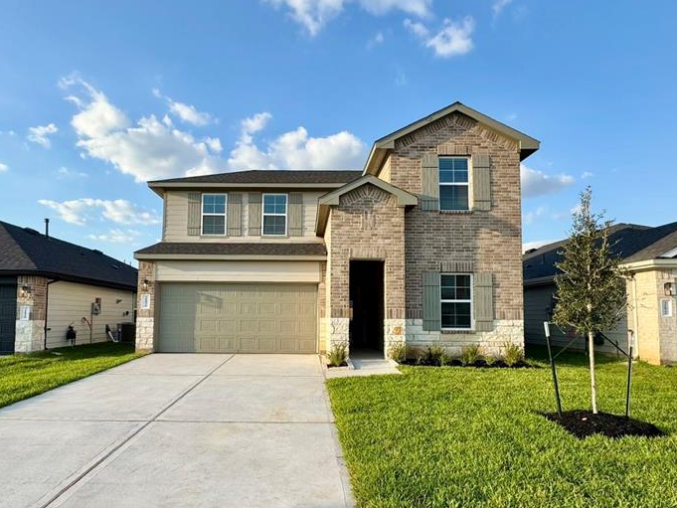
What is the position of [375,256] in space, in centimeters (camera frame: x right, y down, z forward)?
(93, 13, 1138)

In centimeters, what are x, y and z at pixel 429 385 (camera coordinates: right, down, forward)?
(174, 258, 810)

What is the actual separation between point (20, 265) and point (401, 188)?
12.1m

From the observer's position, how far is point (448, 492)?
11.3 feet

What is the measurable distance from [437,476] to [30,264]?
14147 mm

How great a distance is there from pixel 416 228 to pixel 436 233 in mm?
596

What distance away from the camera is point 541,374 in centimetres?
972

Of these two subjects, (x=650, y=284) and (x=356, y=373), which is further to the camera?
(x=650, y=284)

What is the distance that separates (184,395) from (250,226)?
8372 mm

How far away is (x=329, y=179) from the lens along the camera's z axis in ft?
51.1

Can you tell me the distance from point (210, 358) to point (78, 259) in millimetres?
10154

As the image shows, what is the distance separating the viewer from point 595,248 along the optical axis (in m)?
6.24

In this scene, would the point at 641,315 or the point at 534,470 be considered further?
the point at 641,315

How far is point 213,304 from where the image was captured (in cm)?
1295

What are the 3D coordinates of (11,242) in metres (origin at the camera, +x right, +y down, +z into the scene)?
(-11.94, -0.43, 14.20)

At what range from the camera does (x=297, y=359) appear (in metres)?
11.8

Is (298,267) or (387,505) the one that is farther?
(298,267)

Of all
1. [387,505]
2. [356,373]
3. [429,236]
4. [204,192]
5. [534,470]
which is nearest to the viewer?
[387,505]

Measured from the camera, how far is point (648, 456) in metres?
4.45

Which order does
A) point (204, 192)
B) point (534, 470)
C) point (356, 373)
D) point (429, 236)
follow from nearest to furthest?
point (534, 470) < point (356, 373) < point (429, 236) < point (204, 192)

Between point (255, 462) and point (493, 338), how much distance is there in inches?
356

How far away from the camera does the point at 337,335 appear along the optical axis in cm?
1086

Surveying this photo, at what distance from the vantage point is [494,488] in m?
3.55
